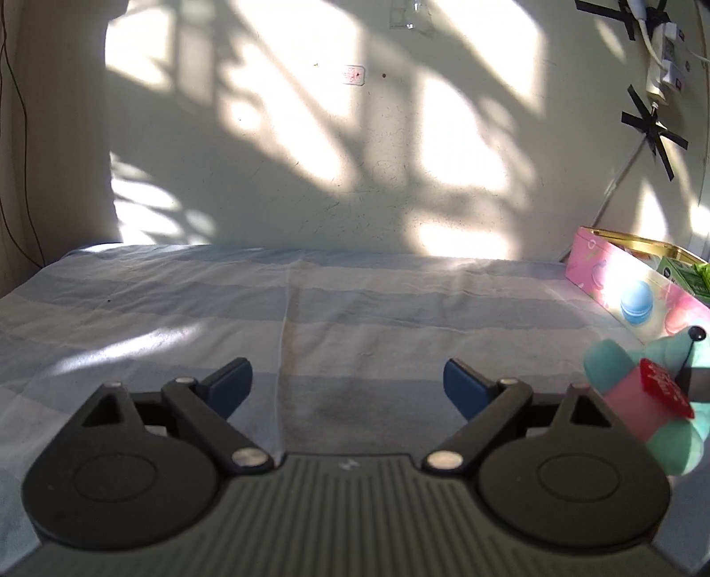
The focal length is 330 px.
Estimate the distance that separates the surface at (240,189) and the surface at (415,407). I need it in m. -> 0.328
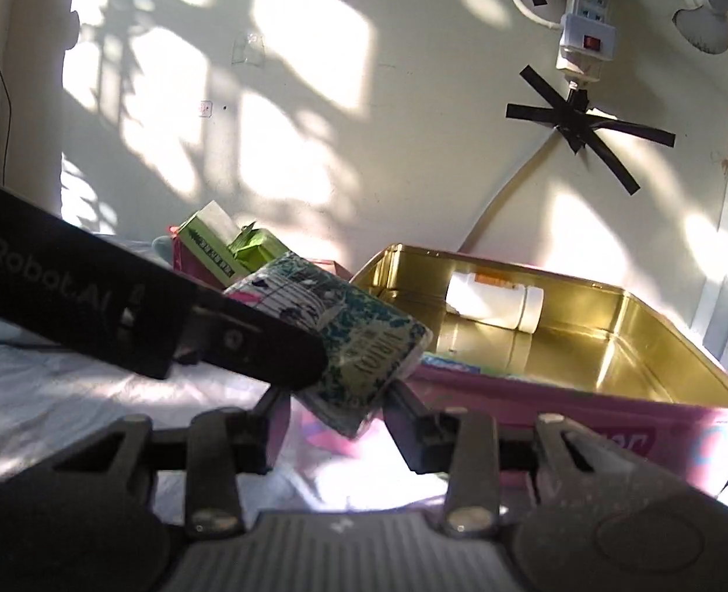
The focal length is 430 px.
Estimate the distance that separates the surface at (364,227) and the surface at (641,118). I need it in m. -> 0.403
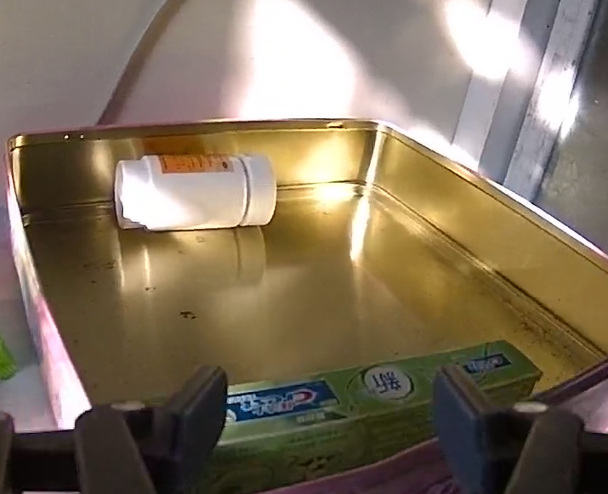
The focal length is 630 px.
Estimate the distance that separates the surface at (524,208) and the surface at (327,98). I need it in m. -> 0.218
